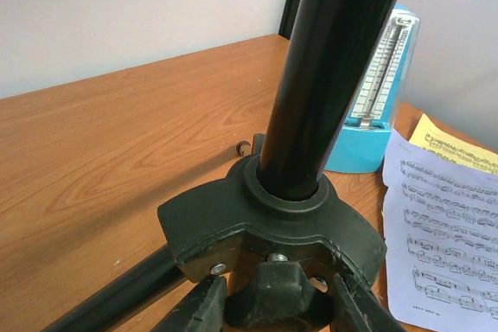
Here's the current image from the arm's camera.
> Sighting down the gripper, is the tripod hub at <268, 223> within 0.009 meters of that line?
no
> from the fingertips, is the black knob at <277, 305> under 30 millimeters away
yes
